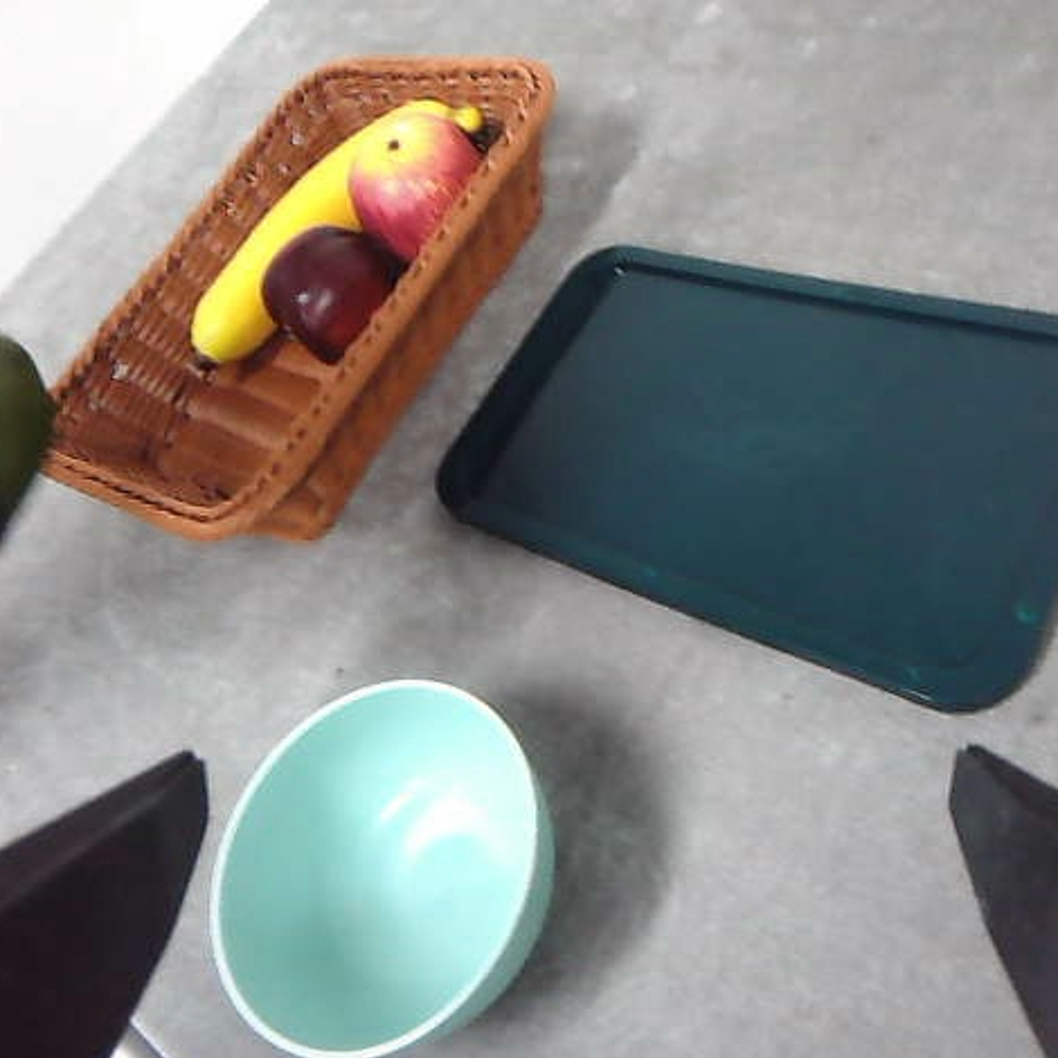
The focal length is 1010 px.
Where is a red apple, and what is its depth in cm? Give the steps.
Location: (417, 163)
Opposite edges: (366, 228), (451, 120)
Apparent size = √((451 − 366)² + (228 − 120)²) = 137 px
Actual size ≈ 6.8 cm
Depth = focal length × actual size ÷ apparent size = 1010 × 6.8 ÷ 137 = 50.1 cm
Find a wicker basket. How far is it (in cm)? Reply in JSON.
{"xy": [282, 455], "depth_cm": 43.7}
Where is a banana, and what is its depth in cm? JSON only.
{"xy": [232, 325], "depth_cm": 53.2}
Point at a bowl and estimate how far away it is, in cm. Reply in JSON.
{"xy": [383, 865], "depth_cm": 38.5}
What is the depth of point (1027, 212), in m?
0.431
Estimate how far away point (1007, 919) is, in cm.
10.8
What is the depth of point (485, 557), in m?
0.449
